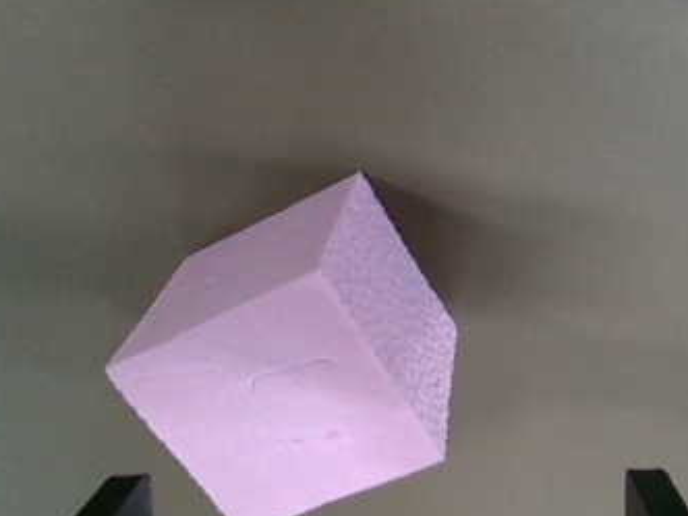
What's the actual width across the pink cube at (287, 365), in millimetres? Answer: 82mm
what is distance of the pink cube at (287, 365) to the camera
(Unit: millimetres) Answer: 185mm
